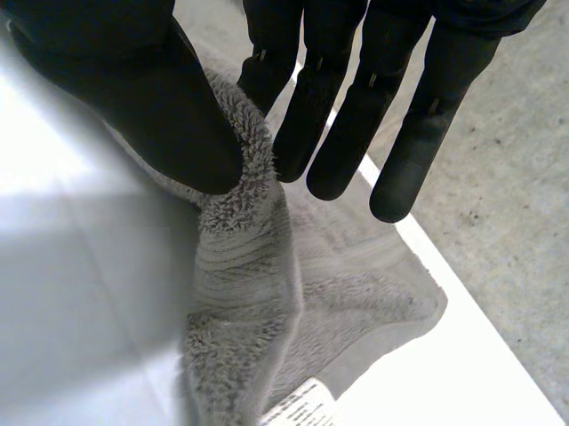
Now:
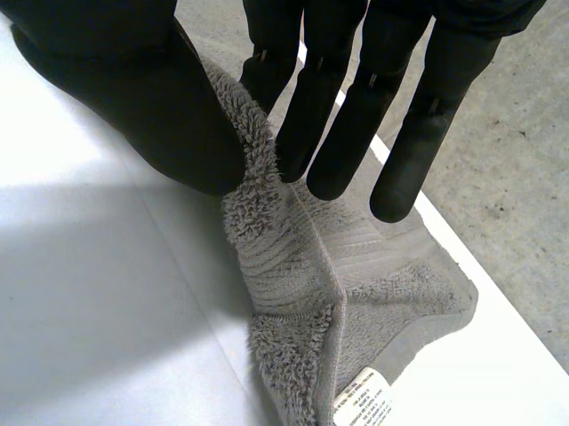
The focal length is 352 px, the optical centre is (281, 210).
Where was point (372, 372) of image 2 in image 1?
[315, 383]
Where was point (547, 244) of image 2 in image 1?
[519, 253]
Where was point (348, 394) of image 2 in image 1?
[282, 407]
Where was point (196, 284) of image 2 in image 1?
[112, 283]
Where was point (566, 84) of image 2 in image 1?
[540, 95]
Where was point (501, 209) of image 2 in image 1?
[476, 216]
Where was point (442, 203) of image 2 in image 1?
[417, 210]
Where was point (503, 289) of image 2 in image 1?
[476, 297]
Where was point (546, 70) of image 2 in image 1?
[521, 80]
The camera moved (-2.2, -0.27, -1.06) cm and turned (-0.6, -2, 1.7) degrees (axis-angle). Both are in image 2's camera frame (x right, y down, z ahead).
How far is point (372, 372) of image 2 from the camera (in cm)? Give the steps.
Match in image 1: (315, 383)
Lens distortion: small
With the camera's turn undone = (315, 383) rotated by (0.6, 2, -1.7) degrees = (332, 378)
Disparity in x = 332 − 372 = -40 px
Pixels from centre = 332 − 281 = 51 px
Depth = (focal length × move right − pixels from centre × move ahead) ÷ disparity = (352 × (-2.2) − 51 × (-1.06)) ÷ (-40) = (-774.4 − (-54.06)) ÷ (-40) = -720.34 ÷ (-40) = 18.0 cm
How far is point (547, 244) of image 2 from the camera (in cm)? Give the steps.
Match in image 1: (519, 253)
Lens distortion: small
With the camera's turn undone = (519, 253) rotated by (0.6, 2, -1.7) degrees = (538, 243)
Disparity in x = 538 − 547 = -9 px, too small to triangulate
Estimated depth ≈ 51.1 cm
